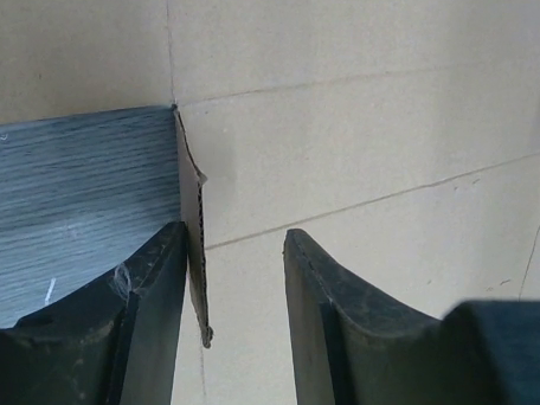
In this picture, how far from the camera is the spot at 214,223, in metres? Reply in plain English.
Along the camera's viewing axis, the spot at 214,223 is 0.186 m out.
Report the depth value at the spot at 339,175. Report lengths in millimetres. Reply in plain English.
From the lens, the spot at 339,175 is about 212 mm away.
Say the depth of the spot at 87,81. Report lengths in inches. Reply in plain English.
The spot at 87,81 sits 5.5 in from the camera.
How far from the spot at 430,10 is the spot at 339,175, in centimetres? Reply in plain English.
The Euclidean distance from the spot at 339,175 to the spot at 430,10 measures 8.2 cm.
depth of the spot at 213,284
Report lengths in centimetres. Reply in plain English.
Along the camera's viewing axis, the spot at 213,284 is 19.8 cm out.
